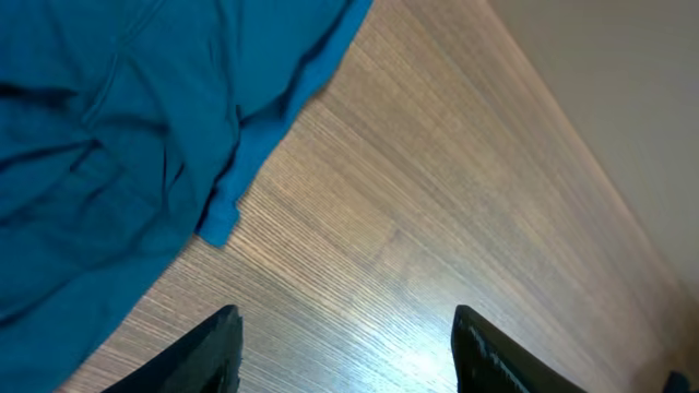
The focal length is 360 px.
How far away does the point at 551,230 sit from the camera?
1.439 ft

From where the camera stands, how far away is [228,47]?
0.693 feet

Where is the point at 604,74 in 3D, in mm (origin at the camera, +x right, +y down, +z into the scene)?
(286, -138, 393)

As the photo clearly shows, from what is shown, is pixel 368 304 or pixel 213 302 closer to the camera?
pixel 213 302

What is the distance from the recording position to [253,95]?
22.7 cm

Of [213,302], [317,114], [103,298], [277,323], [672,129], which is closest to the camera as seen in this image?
[103,298]

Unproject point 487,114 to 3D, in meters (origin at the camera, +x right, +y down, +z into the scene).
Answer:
(0.153, -0.093, 0.392)

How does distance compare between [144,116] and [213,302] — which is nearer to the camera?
[144,116]

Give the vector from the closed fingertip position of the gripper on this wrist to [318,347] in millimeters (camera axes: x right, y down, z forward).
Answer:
(-24, 87, 190)

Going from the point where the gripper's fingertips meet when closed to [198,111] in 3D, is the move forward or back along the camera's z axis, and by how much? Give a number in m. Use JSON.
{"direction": "forward", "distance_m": 0.112}

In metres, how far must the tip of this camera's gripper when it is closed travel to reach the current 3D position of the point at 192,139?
0.16

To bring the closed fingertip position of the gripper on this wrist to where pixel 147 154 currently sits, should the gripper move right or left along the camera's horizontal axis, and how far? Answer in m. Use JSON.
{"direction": "left", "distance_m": 0.115}

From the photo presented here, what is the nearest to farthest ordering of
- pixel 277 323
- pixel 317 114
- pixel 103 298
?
pixel 103 298 → pixel 277 323 → pixel 317 114

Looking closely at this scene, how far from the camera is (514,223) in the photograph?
0.41 metres

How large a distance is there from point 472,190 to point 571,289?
8.59 inches

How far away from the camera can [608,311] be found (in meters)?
0.50

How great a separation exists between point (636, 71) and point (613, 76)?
22 mm

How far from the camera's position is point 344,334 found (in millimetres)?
297

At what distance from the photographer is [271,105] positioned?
25.7cm

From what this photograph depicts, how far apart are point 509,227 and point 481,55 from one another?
0.642ft

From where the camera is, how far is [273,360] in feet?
0.88

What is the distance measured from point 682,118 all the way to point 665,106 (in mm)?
23

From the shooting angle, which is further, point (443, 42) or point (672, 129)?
point (672, 129)

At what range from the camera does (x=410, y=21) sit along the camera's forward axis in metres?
0.34

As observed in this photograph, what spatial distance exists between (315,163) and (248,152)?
0.195 feet

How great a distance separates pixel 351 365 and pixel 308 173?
166mm

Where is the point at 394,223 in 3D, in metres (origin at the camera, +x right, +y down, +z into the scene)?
(0.041, 0.023, 0.326)
